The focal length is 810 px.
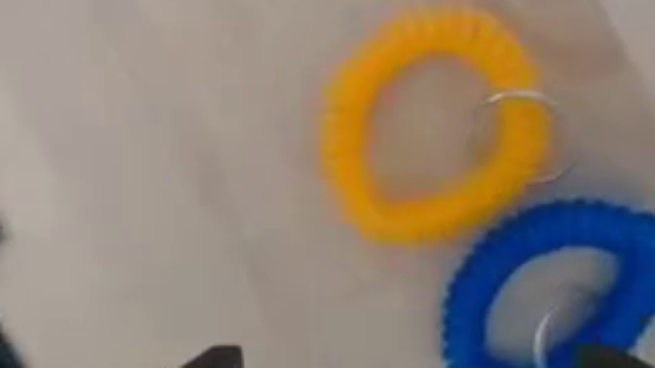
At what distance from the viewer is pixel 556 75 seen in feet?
0.550

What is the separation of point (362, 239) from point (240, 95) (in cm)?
4.4

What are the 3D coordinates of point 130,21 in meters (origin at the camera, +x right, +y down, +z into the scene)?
(-0.047, -0.039, 0.194)

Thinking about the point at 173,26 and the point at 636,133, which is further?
the point at 173,26

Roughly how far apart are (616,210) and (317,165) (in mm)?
66

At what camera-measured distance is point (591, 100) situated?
0.167 m

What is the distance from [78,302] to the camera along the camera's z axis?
216 millimetres

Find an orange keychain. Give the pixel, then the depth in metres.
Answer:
[424, 123], 0.178 metres

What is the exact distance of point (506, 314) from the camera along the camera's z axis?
18.1 cm

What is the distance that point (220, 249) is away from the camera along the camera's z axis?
20.0cm

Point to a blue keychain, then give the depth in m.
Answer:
[556, 304], 0.177 m

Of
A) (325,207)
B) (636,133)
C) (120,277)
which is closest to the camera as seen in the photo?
(636,133)

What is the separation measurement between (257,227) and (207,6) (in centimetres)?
5.3

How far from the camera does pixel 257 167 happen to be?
192 millimetres

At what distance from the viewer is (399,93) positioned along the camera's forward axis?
0.178 meters

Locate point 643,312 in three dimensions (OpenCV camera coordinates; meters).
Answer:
(0.065, 0.027, 0.164)

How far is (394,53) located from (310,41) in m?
0.020

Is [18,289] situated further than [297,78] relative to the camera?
Yes

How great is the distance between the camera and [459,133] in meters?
0.176
